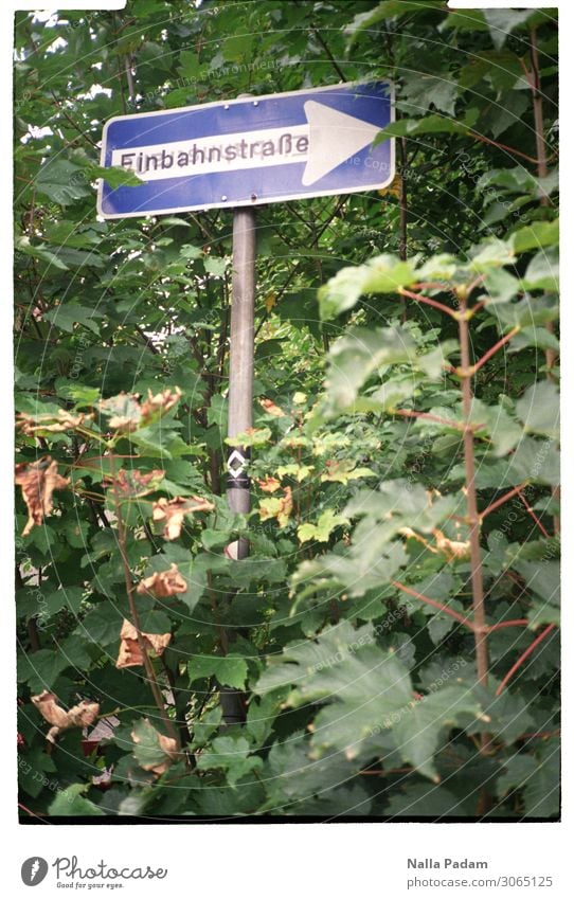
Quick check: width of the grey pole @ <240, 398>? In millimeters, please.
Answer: 62 mm.
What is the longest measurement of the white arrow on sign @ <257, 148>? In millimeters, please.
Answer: 732 mm.
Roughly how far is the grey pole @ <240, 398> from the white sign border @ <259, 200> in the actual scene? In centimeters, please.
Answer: 56.0 cm.
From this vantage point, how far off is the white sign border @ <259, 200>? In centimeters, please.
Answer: 306.7 cm.
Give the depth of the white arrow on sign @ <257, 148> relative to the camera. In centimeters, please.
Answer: 304.0 cm.
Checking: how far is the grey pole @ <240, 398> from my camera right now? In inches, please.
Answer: 126.3 in.
